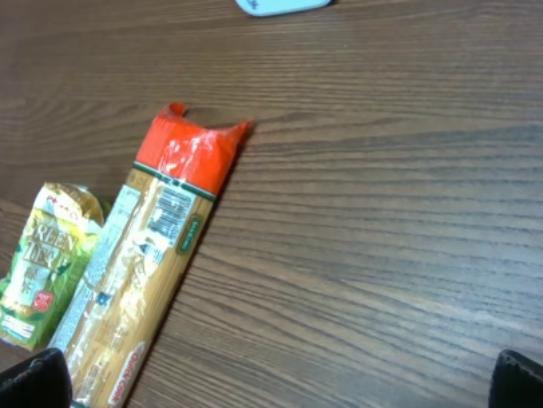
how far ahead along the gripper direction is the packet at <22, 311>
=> 20.7 cm
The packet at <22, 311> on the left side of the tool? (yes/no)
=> Yes
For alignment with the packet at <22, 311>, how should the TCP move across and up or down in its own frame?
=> Left 20.6 cm and down 14.1 cm
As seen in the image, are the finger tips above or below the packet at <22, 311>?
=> Below
